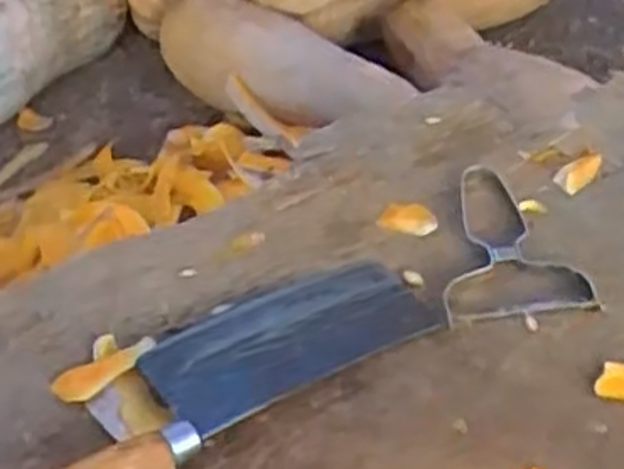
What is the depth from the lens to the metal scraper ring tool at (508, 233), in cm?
67.7
